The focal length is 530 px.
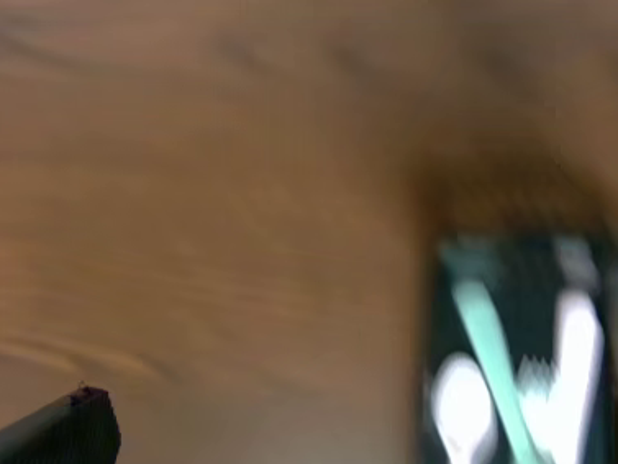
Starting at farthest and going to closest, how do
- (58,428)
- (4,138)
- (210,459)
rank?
(4,138)
(210,459)
(58,428)

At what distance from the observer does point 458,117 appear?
380 mm

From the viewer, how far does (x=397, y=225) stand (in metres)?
0.37

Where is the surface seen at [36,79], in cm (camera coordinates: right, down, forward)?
(-21.6, -12.2, 44.4)

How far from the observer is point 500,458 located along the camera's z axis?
31.4 centimetres

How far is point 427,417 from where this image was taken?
1.084ft

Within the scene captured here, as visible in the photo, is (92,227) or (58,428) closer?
(58,428)

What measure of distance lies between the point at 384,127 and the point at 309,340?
16.2 cm

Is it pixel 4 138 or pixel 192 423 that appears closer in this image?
pixel 192 423

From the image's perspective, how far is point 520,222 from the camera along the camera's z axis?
0.35m

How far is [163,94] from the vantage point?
42.3 centimetres

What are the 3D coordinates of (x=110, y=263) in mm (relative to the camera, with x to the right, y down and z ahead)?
(-140, 22, 393)

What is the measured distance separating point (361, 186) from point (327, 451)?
0.586 feet

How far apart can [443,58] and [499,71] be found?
4.3cm

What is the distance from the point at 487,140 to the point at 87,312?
0.31m

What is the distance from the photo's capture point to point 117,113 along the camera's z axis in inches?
16.71

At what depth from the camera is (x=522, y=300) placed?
337 millimetres

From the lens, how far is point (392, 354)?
34.5cm

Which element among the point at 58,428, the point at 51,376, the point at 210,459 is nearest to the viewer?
the point at 58,428

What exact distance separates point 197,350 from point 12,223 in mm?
174

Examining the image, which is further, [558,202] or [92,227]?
[92,227]

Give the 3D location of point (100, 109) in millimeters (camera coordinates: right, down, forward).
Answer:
(-160, -96, 428)

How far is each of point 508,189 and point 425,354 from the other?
12.8cm
